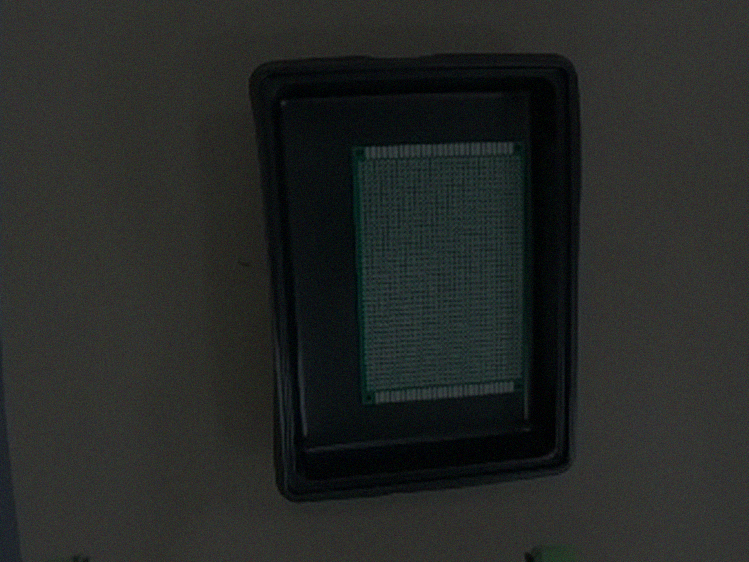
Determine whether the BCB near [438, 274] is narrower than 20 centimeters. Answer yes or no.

Yes

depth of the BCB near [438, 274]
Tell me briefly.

Depth: 36.1 centimeters.

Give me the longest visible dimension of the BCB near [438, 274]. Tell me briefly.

I'd say 11.9 centimeters.

